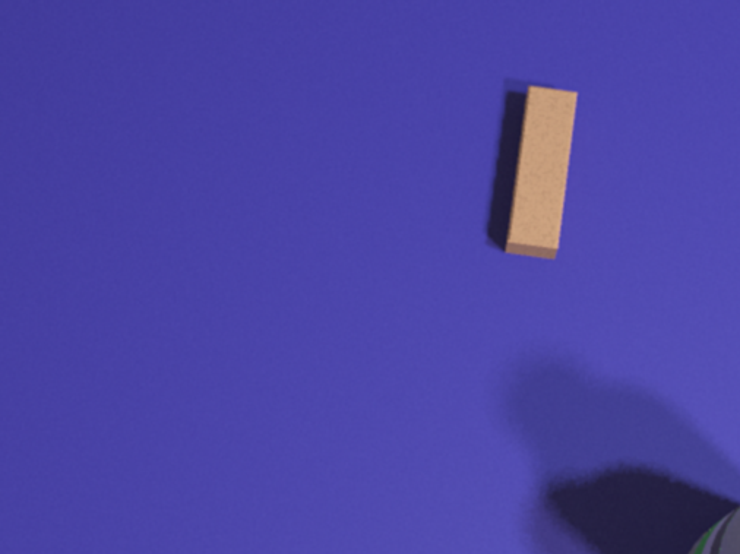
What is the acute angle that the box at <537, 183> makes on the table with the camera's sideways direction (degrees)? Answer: 81°
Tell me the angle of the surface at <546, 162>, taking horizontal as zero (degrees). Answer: 0°
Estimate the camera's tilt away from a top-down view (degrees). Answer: 18°
